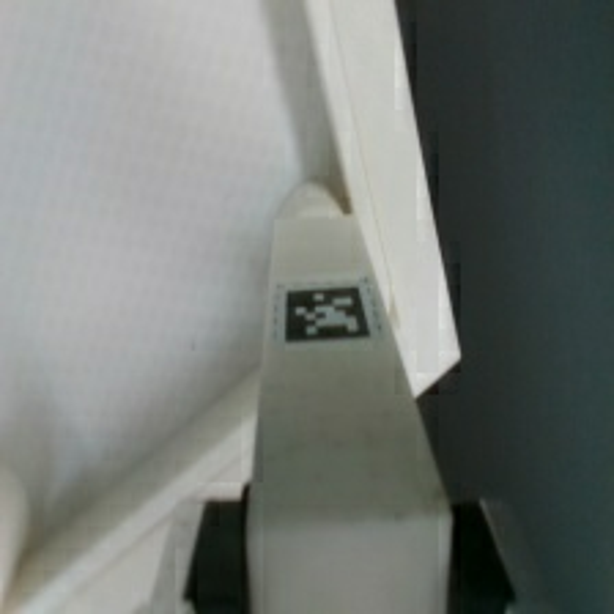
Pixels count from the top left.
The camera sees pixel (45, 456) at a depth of 8 in.
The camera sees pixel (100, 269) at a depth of 7 in.
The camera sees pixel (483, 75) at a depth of 8 in.
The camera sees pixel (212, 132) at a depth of 7 in.
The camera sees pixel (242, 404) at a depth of 8 in.
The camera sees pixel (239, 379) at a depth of 8 in.
